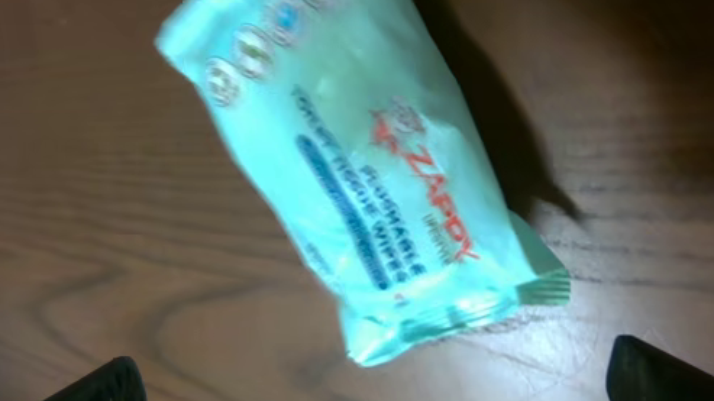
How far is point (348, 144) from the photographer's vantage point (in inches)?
4.47

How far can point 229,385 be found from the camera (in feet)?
0.731

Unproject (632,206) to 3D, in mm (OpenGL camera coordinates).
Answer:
(72, -2, -122)

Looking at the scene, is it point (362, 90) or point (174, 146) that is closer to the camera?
point (362, 90)

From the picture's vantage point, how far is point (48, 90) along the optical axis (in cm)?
20.6

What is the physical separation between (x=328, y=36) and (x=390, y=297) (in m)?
0.068

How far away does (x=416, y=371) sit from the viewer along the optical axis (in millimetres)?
172

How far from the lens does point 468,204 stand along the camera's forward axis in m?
0.110

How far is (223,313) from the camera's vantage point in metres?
0.207

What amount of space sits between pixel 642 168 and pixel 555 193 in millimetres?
22

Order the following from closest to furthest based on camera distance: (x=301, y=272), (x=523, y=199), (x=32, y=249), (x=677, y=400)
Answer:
(x=677, y=400), (x=523, y=199), (x=301, y=272), (x=32, y=249)

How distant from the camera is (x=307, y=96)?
114mm

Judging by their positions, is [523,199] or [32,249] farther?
[32,249]

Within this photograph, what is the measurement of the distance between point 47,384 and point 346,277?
0.286 meters

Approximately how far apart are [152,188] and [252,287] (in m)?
0.059

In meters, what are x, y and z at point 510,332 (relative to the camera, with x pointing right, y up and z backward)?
(0.050, -0.043, -0.150)

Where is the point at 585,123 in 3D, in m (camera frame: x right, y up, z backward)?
(0.059, 0.020, -0.121)

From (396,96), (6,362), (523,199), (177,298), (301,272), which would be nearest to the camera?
(396,96)

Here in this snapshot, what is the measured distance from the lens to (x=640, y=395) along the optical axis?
82 millimetres

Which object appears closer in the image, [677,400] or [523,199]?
[677,400]

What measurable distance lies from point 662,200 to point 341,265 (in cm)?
8.5

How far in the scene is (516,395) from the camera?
157 millimetres

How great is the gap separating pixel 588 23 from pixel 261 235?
0.420ft
